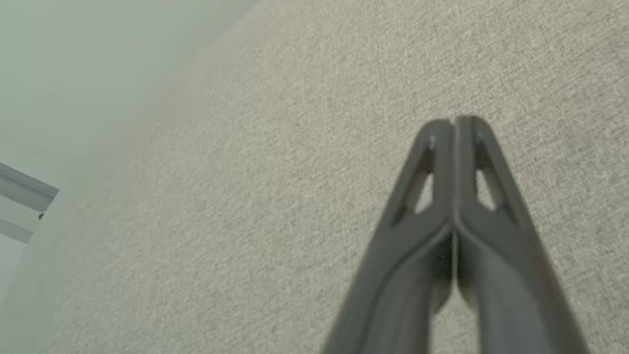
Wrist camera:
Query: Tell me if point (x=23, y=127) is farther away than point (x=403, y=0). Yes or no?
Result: yes
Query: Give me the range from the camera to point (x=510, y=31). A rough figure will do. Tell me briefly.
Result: Along the camera's viewing axis, point (x=510, y=31) is 0.23 metres out.
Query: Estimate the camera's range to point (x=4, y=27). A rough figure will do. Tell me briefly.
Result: The z-distance from the camera to point (x=4, y=27) is 0.96 metres.
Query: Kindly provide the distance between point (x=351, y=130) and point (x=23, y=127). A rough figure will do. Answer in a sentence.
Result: Taking depth into account, point (x=351, y=130) and point (x=23, y=127) are 0.99 metres apart.
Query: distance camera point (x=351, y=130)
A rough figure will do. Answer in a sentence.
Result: The distance between the camera and point (x=351, y=130) comes out to 0.28 metres.
